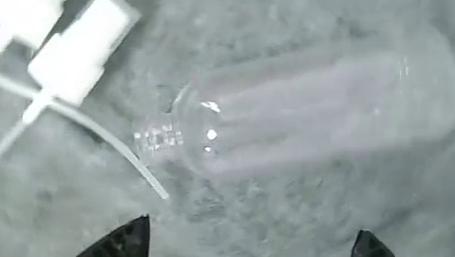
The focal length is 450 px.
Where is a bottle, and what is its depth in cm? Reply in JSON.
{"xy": [330, 101], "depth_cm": 18.8}
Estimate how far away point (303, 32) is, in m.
0.180
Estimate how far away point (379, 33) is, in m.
0.181
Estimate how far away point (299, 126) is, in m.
0.192
